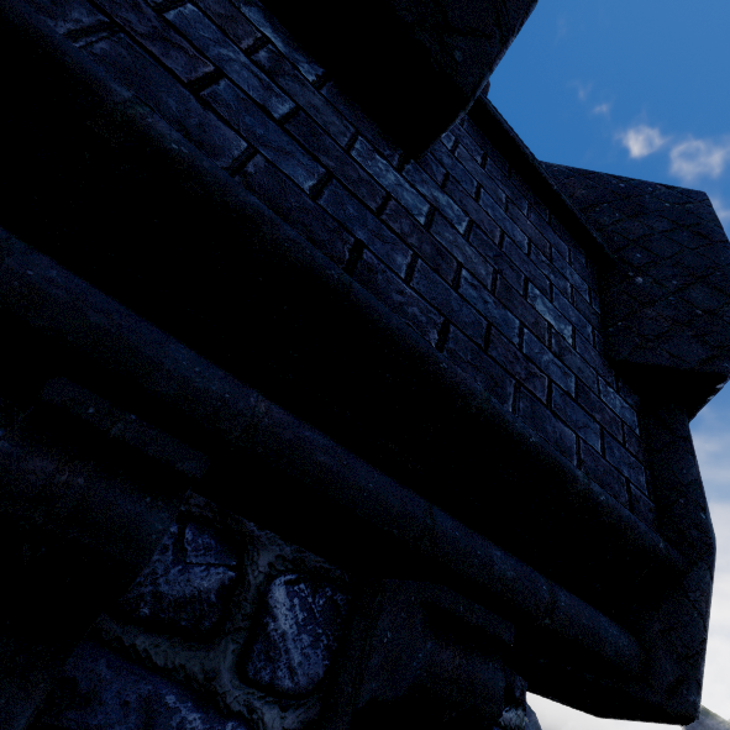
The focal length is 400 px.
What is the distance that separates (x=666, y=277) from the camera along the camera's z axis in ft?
7.64

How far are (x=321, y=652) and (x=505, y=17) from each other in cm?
221

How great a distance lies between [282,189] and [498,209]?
120cm

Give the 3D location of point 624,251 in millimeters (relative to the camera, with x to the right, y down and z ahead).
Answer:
(1633, -716, 2525)

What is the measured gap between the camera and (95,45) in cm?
86

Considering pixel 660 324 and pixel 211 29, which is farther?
pixel 660 324

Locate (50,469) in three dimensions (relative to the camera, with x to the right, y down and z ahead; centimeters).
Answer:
(-53, 18, 66)

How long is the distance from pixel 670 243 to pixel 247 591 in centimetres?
300

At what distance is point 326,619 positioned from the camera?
1.20m

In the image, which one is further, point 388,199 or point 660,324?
point 660,324

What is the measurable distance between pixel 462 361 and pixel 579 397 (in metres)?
0.74

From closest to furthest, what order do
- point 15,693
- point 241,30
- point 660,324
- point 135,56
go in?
point 15,693 → point 135,56 → point 241,30 → point 660,324

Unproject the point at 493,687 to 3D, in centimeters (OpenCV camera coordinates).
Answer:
(34, 86, 105)

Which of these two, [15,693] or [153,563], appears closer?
[15,693]

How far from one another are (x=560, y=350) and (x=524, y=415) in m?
0.52

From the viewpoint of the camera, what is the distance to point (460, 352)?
1.27 meters

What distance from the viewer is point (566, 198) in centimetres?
228

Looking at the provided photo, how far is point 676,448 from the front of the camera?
1909 millimetres

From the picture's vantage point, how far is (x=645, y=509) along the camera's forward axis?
1.68 m

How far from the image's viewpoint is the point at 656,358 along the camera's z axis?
1.97 metres

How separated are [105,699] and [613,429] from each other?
1.96 meters

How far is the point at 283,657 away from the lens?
43.1 inches

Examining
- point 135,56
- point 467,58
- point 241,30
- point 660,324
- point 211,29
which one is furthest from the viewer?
point 660,324
